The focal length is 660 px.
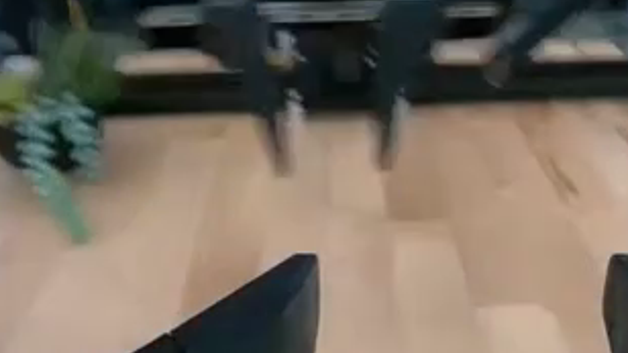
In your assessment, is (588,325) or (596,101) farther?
(596,101)

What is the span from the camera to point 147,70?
748 mm

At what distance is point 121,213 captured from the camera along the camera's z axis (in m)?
0.536

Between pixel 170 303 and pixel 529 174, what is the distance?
0.308 meters

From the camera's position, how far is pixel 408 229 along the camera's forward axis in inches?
19.45

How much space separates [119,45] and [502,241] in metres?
0.357

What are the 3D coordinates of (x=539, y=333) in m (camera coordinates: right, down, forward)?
(0.139, 0.097, 0.391)

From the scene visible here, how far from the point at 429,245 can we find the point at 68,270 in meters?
0.251

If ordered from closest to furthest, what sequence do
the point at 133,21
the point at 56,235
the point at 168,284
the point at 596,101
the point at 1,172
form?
the point at 133,21, the point at 168,284, the point at 56,235, the point at 1,172, the point at 596,101

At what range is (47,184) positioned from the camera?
21.24 inches

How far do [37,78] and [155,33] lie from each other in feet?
0.896

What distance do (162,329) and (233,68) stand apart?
18.7 cm

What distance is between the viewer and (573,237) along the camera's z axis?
0.469 m

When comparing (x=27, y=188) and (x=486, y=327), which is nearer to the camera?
(x=486, y=327)

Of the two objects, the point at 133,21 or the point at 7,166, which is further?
the point at 7,166

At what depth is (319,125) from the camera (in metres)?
0.649

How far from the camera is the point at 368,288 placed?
17.31 inches

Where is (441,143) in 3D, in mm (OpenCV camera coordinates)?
(120, -30, 606)

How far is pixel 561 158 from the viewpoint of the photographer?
1.876ft

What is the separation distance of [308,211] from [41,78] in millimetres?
239

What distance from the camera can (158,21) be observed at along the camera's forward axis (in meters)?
0.316

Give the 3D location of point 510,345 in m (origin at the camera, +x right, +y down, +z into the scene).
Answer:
(0.118, 0.101, 0.383)

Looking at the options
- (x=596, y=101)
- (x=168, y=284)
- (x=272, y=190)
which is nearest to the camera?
(x=168, y=284)
